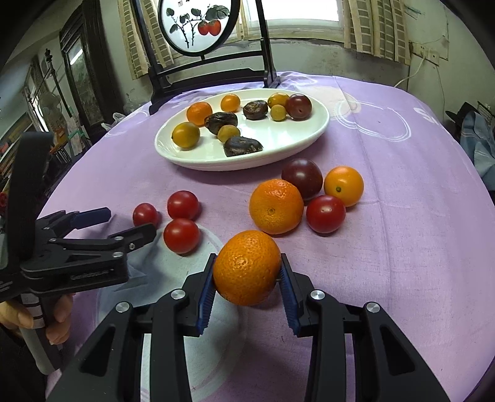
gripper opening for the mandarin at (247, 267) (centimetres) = 3.5
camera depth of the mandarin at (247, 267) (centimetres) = 9.2
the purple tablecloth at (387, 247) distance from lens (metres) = 0.128
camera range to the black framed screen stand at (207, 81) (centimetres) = 42.3
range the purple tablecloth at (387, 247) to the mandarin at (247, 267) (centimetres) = 12.3
